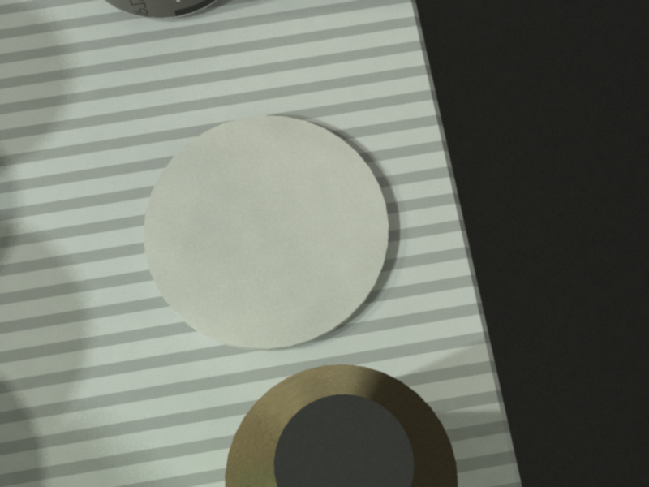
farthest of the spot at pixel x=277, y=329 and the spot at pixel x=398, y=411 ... The spot at pixel x=277, y=329.
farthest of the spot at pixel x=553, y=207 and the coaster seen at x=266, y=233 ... The spot at pixel x=553, y=207.
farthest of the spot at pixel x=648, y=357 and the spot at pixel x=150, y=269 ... The spot at pixel x=648, y=357.
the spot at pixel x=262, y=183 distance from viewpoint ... 377 millimeters.
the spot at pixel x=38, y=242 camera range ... 374 millimeters.
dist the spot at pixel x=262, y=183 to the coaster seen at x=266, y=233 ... 19 millimeters.
